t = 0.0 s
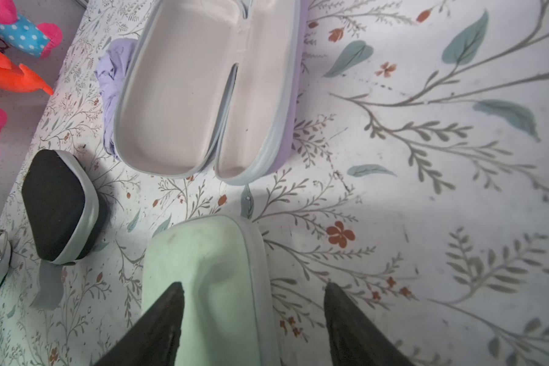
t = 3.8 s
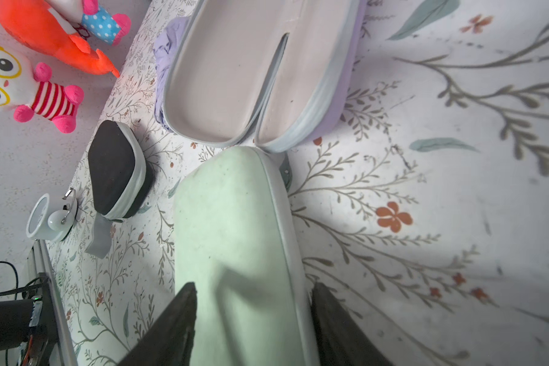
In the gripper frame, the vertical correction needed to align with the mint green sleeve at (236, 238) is 21 mm up.
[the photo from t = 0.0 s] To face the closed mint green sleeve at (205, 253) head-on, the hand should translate 27 mm left and 4 mm up.
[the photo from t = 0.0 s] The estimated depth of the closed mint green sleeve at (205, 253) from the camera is 112 mm.
